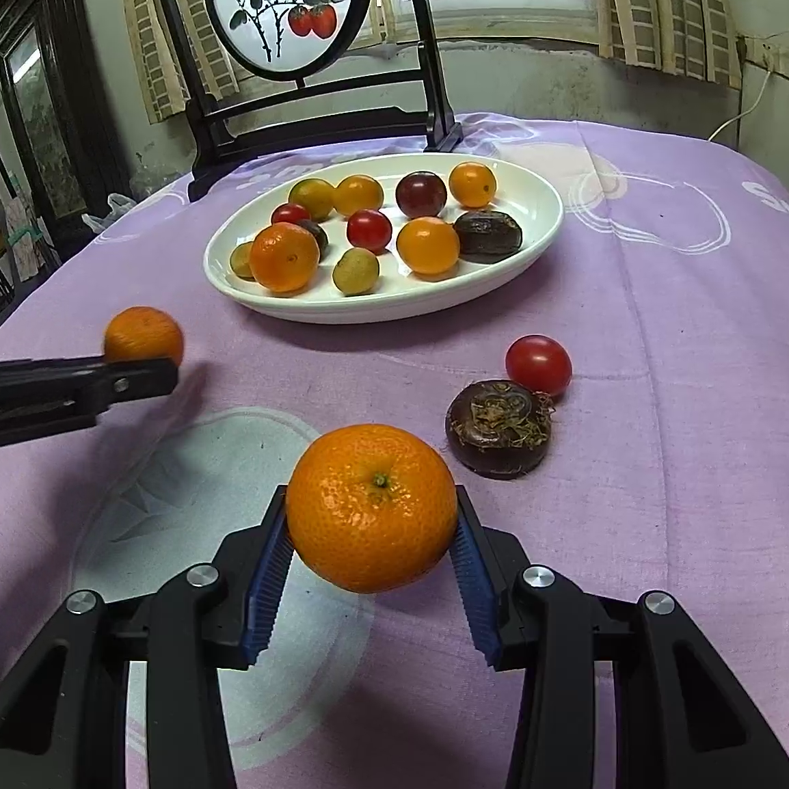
If only the right half of the picture were blacked out, would the red cherry tomato at [539, 364] be mostly blacked out too?
a: no
b: yes
b
Rebuilding this photo as paper cutout layers, should the red cherry tomato at [539, 364] be placed behind the dark brown round fruit at [421, 191]?
a: yes
b: no
b
Splitting the image down the middle and listing items per half, on which half's list, right or left, does the red cherry tomato at [539, 364] not appear?
a: right
b: left
b
Sweeping your eyes across from the right edge, would the white plate at [527, 197] be seen before or after the midpoint?
a: after
b: before
b
